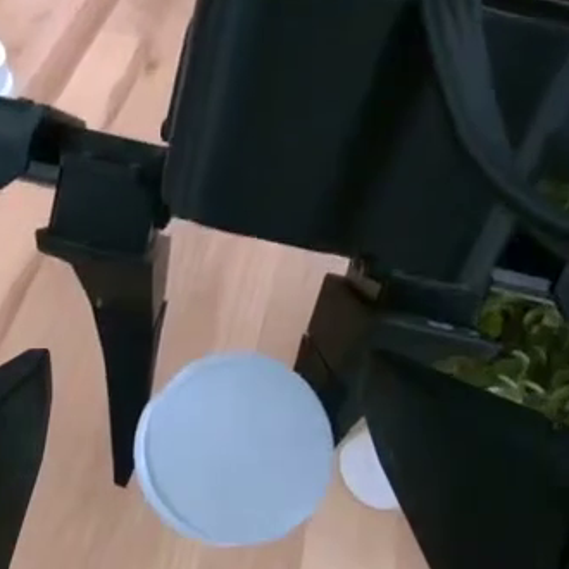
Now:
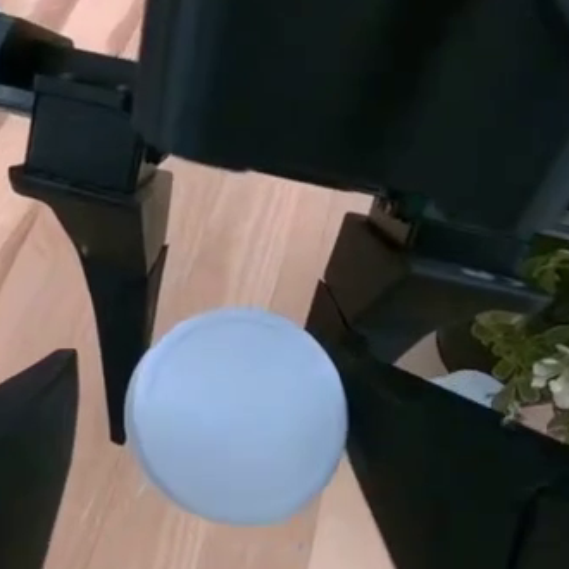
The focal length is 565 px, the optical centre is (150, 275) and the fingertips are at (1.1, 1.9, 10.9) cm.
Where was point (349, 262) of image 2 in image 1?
[328, 316]
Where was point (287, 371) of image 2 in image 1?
[279, 405]
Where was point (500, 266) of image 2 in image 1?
[460, 318]
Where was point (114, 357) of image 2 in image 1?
[121, 402]
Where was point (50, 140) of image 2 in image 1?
[72, 207]
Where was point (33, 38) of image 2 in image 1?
[58, 122]
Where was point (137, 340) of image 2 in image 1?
[143, 386]
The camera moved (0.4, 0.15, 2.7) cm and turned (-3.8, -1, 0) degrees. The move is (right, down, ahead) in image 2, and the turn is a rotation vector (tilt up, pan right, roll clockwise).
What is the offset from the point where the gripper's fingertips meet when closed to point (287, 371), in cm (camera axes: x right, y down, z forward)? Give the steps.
Match in image 1: (279, 405)
Lens distortion: small
Without the rotation = (279, 405) rotated by (3.8, 1, 0) degrees = (288, 367)
Disparity in y = 367 − 371 = -4 px, too small to triangulate
Depth by eye ≈ 9.7 cm
Right of the camera = (x − centre x) × depth ÷ focal length = (287 − 150) × 9.7 ÷ 565 = 2.4 cm
Down from the camera = (y − centre y) × depth ÷ focal length = (371 − 275) × 9.7 ÷ 565 = 1.6 cm
From the fingertips = (right, down, depth) − fingertips = (2.4, 1.6, 9.7) − (1.1, 1.9, 10.9) = (1.3, -0.3, -1.2) cm
Between the fingers? yes
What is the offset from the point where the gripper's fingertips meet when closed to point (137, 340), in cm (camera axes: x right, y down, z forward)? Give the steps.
Match in image 1: (143, 386)
Lens distortion: small
Without the rotation = (143, 386) rotated by (3.8, 1, 0) degrees = (153, 348)
Disparity in x = 153 − 137 = 16 px
Pixels from centre = 153 − 150 = 3 px
Depth = (focal length × move right − pixels from centre × move ahead) ÷ disparity = (565 × 0.4 − 3 × 2.7) ÷ 16 = (226 − 8.1) ÷ 16 = 217.9 ÷ 16 = 13.6 cm
Right of the camera = (x − centre x) × depth ÷ focal length = (137 − 150) × 13.6 ÷ 565 = -0.3 cm
Down from the camera = (y − centre y) × depth ÷ focal length = (340 − 275) × 13.6 ÷ 565 = 1.6 cm
From the fingertips = (right, down, depth) − fingertips = (-0.3, 1.6, 13.6) − (1.1, 1.9, 10.9) = (-1.4, -0.3, 2.7) cm
Between the fingers? no
